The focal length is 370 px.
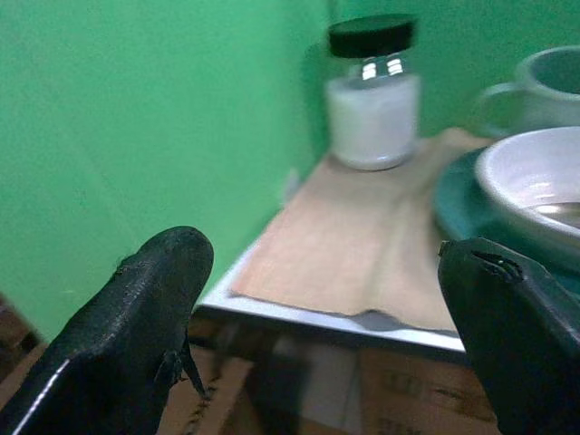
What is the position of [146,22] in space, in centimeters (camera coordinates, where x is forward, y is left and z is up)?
(21.6, 8.5, 11.5)

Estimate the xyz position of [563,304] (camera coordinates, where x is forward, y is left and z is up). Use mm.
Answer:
(63, -46, -15)

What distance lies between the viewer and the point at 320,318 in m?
0.26

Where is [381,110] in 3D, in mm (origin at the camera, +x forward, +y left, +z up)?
(387, -92, 114)

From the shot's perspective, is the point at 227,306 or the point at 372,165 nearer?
the point at 227,306

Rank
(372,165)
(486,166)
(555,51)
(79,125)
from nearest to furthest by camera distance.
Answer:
(79,125) → (486,166) → (555,51) → (372,165)

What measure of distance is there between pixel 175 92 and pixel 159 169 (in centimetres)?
5.2

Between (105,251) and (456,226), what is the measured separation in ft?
0.78

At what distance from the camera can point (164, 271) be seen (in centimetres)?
7.3

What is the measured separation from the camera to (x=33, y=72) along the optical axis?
0.542 feet

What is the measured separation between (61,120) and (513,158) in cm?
30.8

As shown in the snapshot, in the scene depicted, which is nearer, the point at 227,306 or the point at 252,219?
the point at 227,306

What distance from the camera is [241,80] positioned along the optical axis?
305 millimetres

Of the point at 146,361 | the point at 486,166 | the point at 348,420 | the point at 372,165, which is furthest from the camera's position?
the point at 348,420

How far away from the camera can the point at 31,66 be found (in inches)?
6.45

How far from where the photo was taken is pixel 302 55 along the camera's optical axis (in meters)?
0.40

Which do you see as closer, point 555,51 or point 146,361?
point 146,361

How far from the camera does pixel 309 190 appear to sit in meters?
0.40

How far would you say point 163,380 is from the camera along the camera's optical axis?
7.4 centimetres

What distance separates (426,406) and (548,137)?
0.40 metres

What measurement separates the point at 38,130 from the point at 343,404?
83.4 cm

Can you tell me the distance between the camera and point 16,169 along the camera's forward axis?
0.16 m

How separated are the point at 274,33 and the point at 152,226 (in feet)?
0.72
